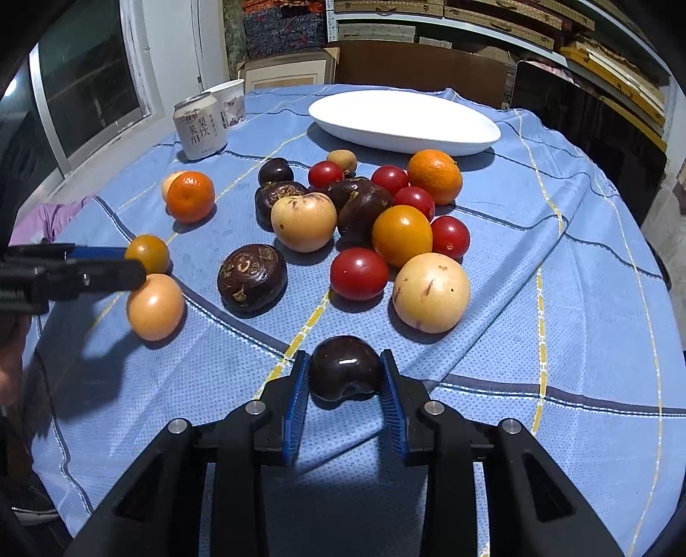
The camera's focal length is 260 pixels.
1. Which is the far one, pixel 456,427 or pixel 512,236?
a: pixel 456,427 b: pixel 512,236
b
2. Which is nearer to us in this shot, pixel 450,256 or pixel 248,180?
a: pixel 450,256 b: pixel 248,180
a
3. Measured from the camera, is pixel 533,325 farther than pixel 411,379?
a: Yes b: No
a
